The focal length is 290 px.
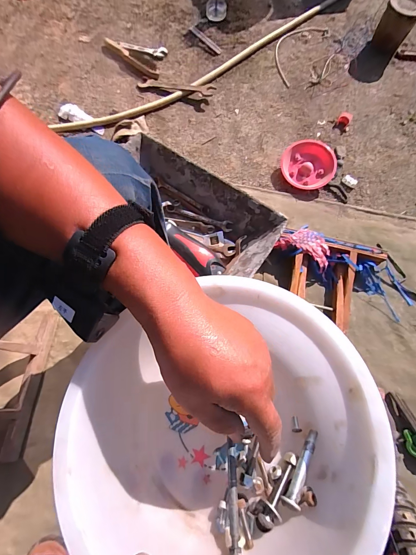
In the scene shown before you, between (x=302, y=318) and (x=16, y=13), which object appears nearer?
(x=302, y=318)

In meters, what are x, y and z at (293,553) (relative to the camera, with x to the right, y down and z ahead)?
(0.063, 0.203, 0.209)

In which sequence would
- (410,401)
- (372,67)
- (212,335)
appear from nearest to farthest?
(212,335) → (410,401) → (372,67)

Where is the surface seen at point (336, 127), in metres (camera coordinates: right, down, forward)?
(0.424, -0.495, 0.945)

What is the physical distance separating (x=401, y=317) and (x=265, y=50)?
1012mm

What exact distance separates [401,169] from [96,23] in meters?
1.241

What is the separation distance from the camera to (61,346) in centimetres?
69.6

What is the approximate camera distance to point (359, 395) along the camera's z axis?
0.750 feet

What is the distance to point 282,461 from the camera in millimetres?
260

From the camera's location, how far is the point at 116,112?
96.8 cm

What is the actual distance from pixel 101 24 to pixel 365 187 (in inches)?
45.53

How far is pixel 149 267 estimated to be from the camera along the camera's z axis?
21.2 centimetres

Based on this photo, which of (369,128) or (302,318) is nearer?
(302,318)

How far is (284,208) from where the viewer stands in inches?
33.26

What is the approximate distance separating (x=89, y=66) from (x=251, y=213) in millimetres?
857

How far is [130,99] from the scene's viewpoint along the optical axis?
3.220ft

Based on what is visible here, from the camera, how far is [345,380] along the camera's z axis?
0.793 ft

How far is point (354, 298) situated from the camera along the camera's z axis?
0.748 meters

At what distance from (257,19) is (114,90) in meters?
0.612

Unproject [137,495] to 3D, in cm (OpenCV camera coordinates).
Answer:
(-6.3, 19.4, 25.3)

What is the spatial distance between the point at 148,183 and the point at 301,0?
4.224ft

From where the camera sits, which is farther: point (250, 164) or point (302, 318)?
point (250, 164)

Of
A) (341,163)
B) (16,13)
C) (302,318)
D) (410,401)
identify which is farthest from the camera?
(16,13)
